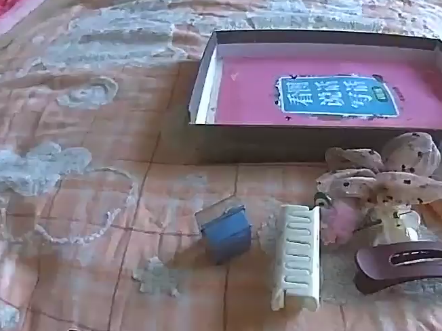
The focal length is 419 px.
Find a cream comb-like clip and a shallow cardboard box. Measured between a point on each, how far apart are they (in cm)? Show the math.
Cream comb-like clip: pixel (297, 257), depth ≈ 25.6 cm
Shallow cardboard box: pixel (353, 143), depth ≈ 33.9 cm
Offset across the image ≈ 10.3 cm
Depth offset = 33.9 - 25.6 = 8.3 cm
Total distance = √(offset across the image² + depth offset²) = √(10.3² + 8.3²) = 13.2 cm
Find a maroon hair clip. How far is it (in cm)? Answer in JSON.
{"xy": [421, 268], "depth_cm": 26.7}
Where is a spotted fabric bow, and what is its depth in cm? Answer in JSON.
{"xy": [379, 178], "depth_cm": 29.1}
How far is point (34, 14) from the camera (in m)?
0.73
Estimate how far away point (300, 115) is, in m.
0.41
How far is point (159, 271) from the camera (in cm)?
28.3
